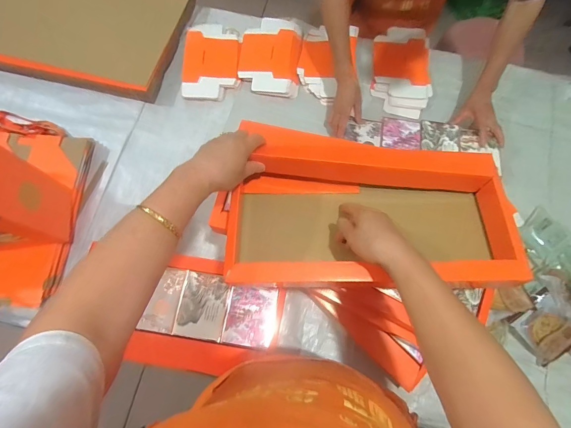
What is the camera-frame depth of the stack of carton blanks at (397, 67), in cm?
87.4
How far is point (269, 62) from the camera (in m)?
0.862
